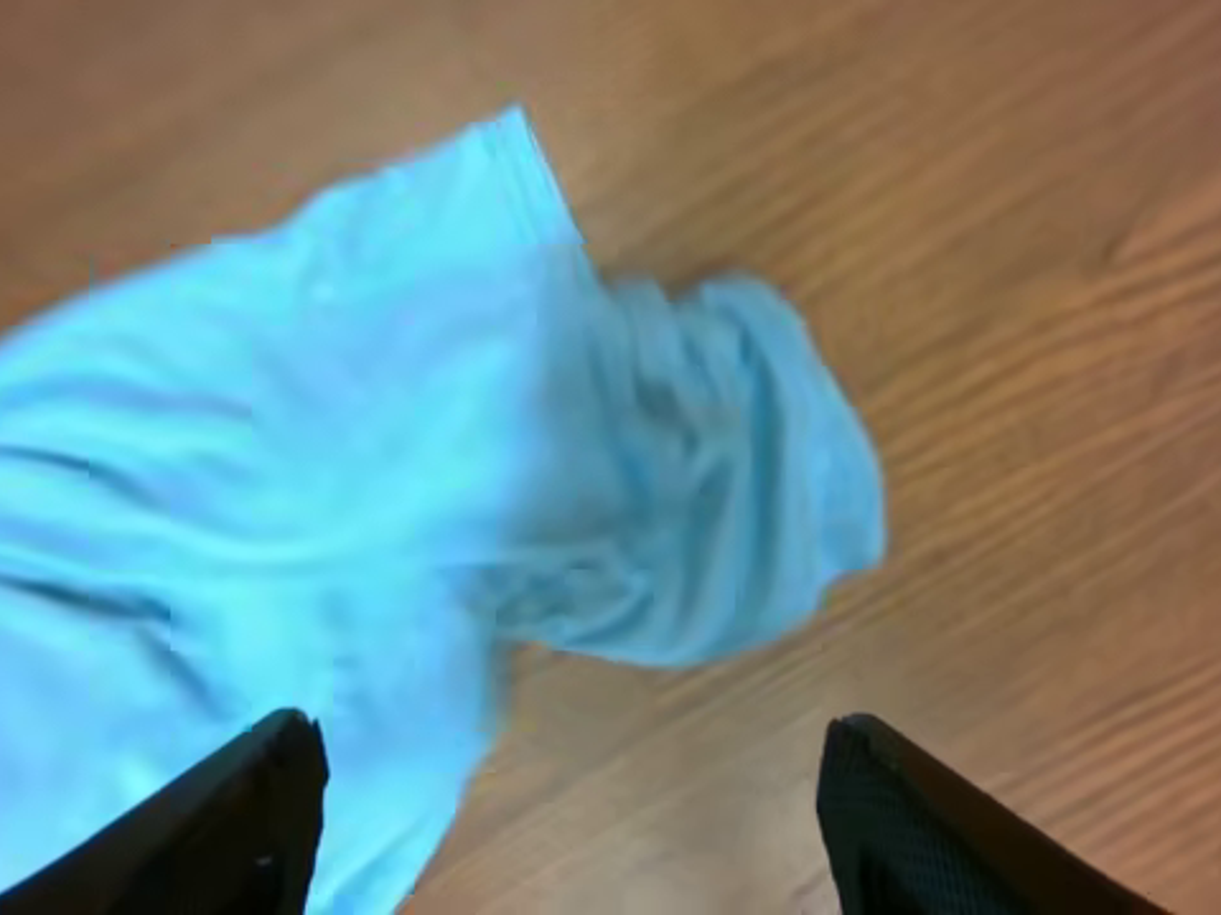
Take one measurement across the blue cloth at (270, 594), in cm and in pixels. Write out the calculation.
Real size: about 25.2 cm
Endpoints: (100, 290), (422, 864)
Apparent size = sqrt((422 - 100)^2 + (864 - 290)^2) = 658 px
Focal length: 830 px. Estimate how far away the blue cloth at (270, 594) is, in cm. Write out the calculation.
Depth = focal length * real size / apparent size = 830 * 25.2 / 658 = 31.8 cm
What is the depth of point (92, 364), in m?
0.304
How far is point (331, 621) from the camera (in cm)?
31.7
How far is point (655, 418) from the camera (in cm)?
30.8
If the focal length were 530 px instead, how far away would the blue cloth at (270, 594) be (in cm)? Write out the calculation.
Depth = focal length * real size / apparent size = 530 * 25.2 / 658 = 20.3 cm
